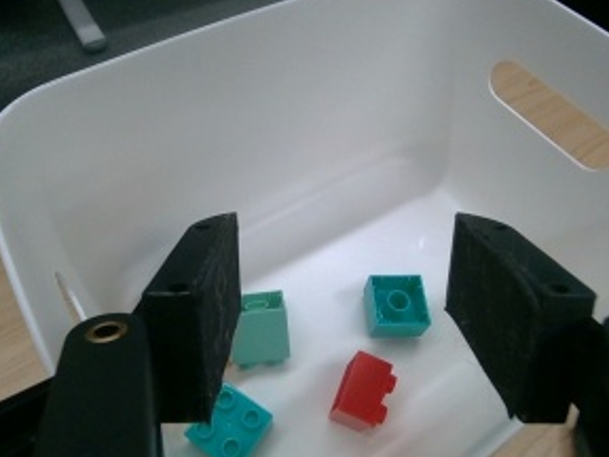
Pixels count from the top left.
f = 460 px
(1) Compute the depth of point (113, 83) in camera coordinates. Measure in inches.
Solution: 7.1 in.
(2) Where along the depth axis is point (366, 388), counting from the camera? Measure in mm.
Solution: 237 mm.
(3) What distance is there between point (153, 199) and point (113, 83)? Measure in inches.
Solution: 2.9 in.
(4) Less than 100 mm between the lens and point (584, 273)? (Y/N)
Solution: N.
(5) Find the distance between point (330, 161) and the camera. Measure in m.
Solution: 0.318 m.
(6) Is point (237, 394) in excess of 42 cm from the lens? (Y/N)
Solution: N.
